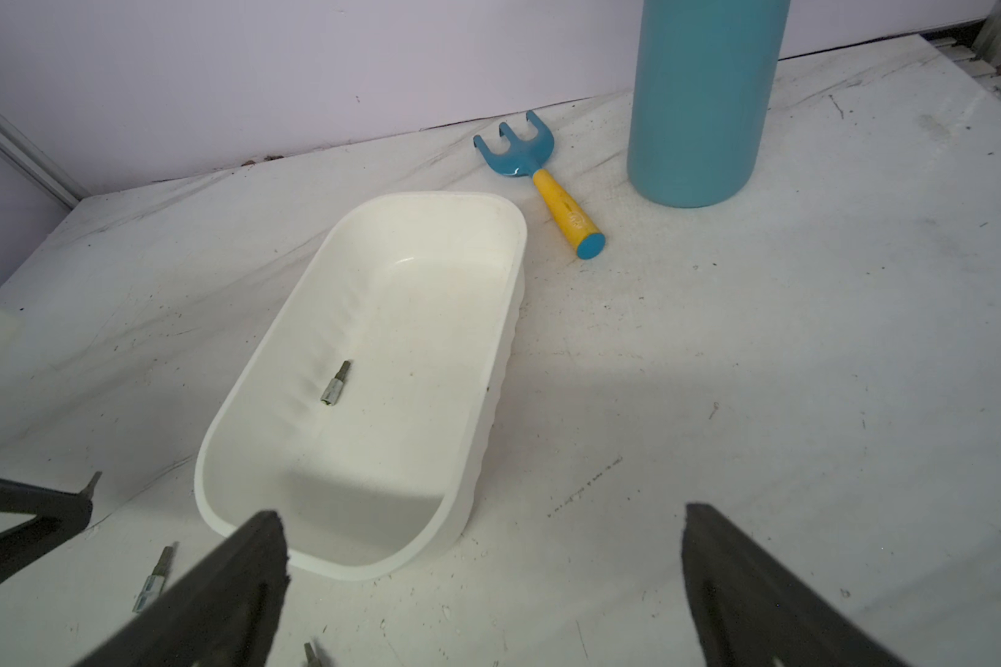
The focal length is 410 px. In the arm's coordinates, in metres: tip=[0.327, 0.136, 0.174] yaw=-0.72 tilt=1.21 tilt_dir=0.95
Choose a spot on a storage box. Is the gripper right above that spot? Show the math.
Storage box: pixel (407, 329)
Where the gripper would land: (557, 618)
Offset right in the image ≈ -0.099 m
Offset up in the image ≈ 0.180 m
Image right, in the arm's axes = (cos(yaw), sin(yaw)) = (cos(-0.72), sin(-0.72)) = (0.752, -0.659)
Image up, in the arm's axes = (-sin(yaw), cos(yaw)) = (0.659, 0.752)
Move = offset right * image right + offset up * image up = -0.099 * (0.752, -0.659) + 0.180 * (0.659, 0.752) = (0.044, 0.201) m
Goal = tip + move = (0.327, 0.136) + (0.044, 0.201) = (0.371, 0.337) m
Distance to move = sqrt(0.044^2 + 0.201^2) = 0.206 m
Lined up (within 0.02 m)? 0.206 >= 0.02, so no
